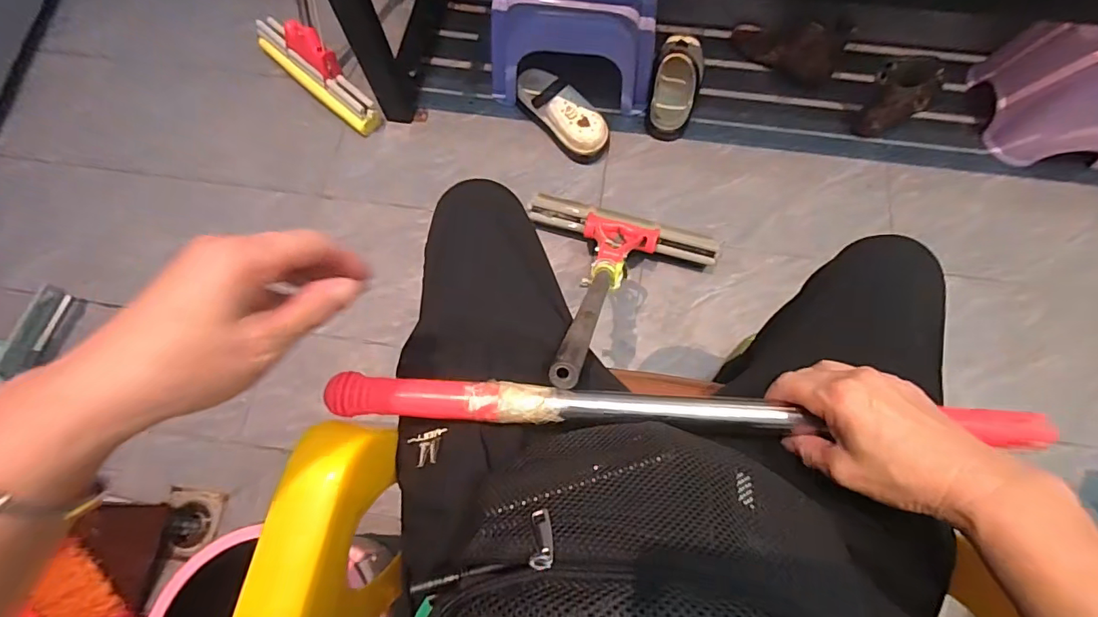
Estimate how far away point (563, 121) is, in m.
1.04
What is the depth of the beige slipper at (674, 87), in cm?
112.2
